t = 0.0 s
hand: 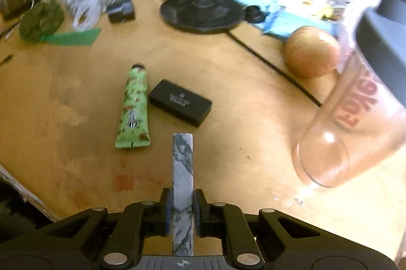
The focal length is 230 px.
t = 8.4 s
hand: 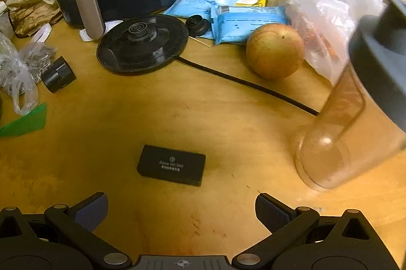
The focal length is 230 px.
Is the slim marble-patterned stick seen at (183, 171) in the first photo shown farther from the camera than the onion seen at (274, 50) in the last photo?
no
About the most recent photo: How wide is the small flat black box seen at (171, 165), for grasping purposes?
3.4 centimetres
